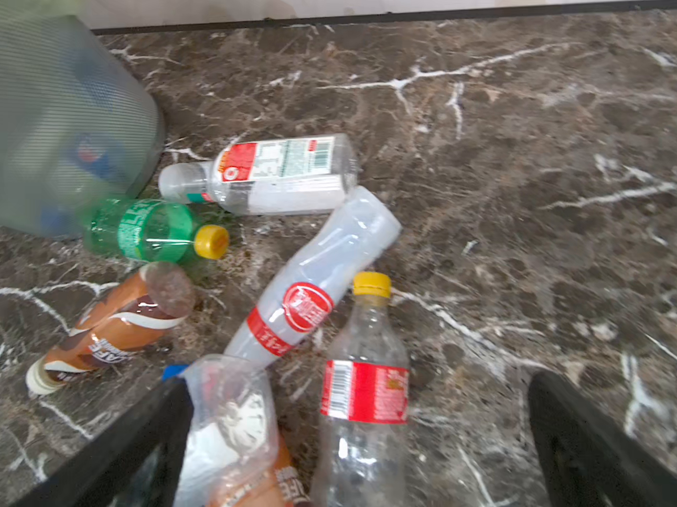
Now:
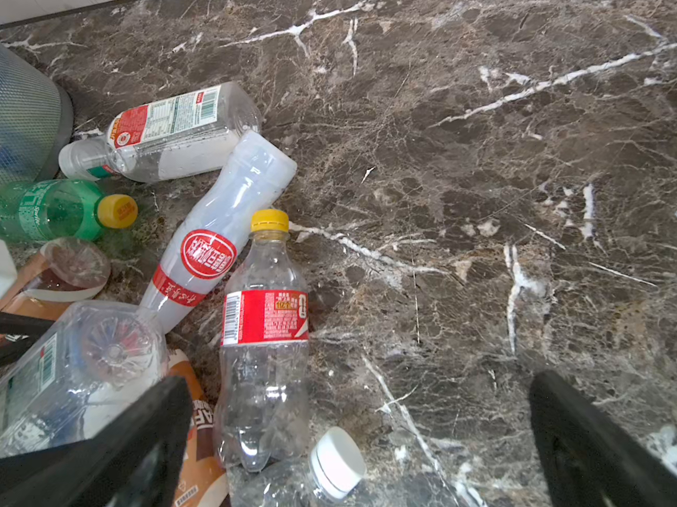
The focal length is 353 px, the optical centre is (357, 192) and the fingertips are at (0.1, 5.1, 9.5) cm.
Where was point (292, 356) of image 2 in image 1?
[394, 437]
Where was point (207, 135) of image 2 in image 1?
[317, 185]
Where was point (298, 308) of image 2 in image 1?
[404, 387]
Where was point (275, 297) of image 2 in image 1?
[386, 374]
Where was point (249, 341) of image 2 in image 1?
[360, 419]
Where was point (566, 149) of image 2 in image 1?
out of view
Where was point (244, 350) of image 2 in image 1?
[352, 427]
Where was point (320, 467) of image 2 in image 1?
out of view
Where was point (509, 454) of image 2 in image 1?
out of view
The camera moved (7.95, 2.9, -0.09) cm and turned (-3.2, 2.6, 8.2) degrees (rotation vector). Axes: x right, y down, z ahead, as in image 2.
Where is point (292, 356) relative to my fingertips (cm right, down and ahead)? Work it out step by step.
Same point in image 1: (394, 437)
Lens distortion: small
With the camera's turn undone = (394, 437) rotated by (3.2, -2.6, -8.2) degrees = (409, 401)
Shift in x = 409 - 292 = 117 px
Pixels from centre = 409 - 357 = 52 px
Depth = (focal length × move right - pixels from centre × move ahead) / shift = (353 × 7.95 - 52 × (-0.09)) / 117 = (2806.35 - (-4.68)) / 117 = 2811.03 / 117 = 24.0 cm
Right of the camera ≈ -4.5 cm
Down from the camera ≈ 10.4 cm
Offset = (right, down, depth) - fingertips = (-4.5, 10.4, 24.0) - (0.1, 5.1, 9.5) = (-4.6, 5.3, 14.5) cm
Would closing now pinch that exact spot? no
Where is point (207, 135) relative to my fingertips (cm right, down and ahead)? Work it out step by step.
Same point in image 1: (317, 185)
Lens distortion: small
With the camera's turn undone = (317, 185) rotated by (3.2, -2.6, -8.2) degrees = (299, 172)
Shift in x = 299 - 207 = 92 px
Pixels from centre = 299 - 357 = -58 px
Depth = (focal length × move right - pixels from centre × move ahead) / shift = (353 × 7.95 - (-58) × (-0.09)) / 92 = (2806.35 - 5.22) / 92 = 2801.13 / 92 = 30.4 cm
Right of the camera ≈ -13.0 cm
Down from the camera ≈ -4.6 cm
Offset = (right, down, depth) - fingertips = (-13.0, -4.6, 30.4) - (0.1, 5.1, 9.5) = (-13.1, -9.7, 20.9) cm
Would closing now pinch that exact spot? no
